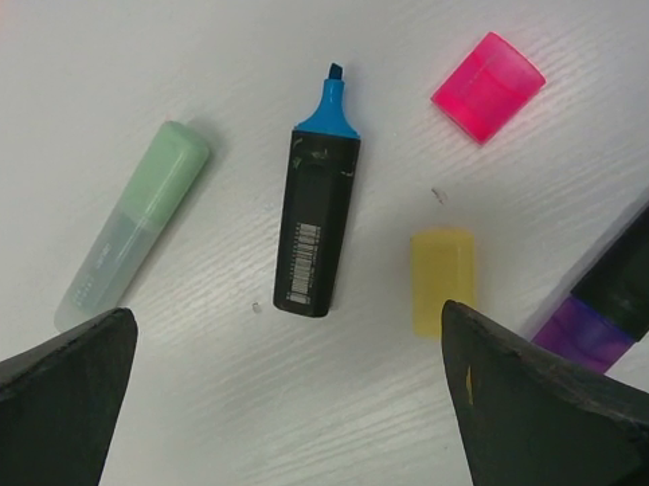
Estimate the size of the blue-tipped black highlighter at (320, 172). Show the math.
Real span ≈ 9.9 cm
Opposite edges: (301, 314), (336, 65)
Span in the image = sqrt((336 - 301)^2 + (314 - 65)^2) = 251 px
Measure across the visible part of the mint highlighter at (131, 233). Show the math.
Real span ≈ 2.3 cm
Opposite edges: (108, 219), (152, 246)
Span in the image = sqrt((152 - 108)^2 + (246 - 219)^2) = 52 px
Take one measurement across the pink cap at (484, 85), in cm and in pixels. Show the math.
Real span ≈ 2.6 cm
Opposite edges: (460, 63), (515, 113)
Span in the image = sqrt((515 - 460)^2 + (113 - 63)^2) = 74 px
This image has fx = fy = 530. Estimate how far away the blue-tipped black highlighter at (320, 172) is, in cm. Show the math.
Distance from the camera = focal length * real span / span in the image = 530 * 9.9 / 251 = 20.9 cm
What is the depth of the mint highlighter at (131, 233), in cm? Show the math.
Distance from the camera = focal length * real span / span in the image = 530 * 2.3 / 52 = 23.4 cm
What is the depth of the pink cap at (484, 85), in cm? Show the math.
Distance from the camera = focal length * real span / span in the image = 530 * 2.6 / 74 = 18.6 cm
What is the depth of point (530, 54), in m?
0.191
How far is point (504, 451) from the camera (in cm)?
10.2
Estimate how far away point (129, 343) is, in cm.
14.6
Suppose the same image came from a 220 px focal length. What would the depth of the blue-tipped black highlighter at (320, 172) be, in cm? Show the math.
Distance from the camera = focal length * real span / span in the image = 220 * 9.9 / 251 = 8.7 cm
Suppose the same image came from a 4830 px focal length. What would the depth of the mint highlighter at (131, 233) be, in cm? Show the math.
Distance from the camera = focal length * real span / span in the image = 4830 * 2.3 / 52 = 213.6 cm
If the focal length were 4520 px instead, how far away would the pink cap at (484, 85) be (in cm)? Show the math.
Distance from the camera = focal length * real span / span in the image = 4520 * 2.6 / 74 = 158.8 cm
